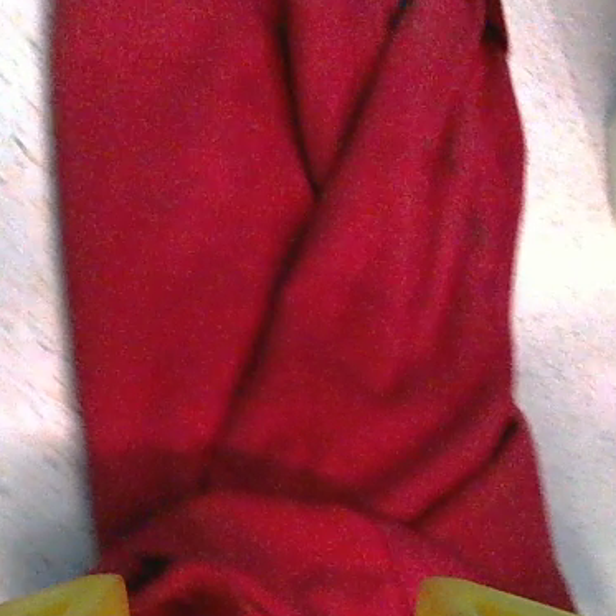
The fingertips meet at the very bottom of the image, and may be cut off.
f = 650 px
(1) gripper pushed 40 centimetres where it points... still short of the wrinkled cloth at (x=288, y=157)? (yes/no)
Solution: No.
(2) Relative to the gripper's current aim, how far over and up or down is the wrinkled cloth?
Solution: Roughly 0.6 centimetres to the right and 3.2 centimetres up.
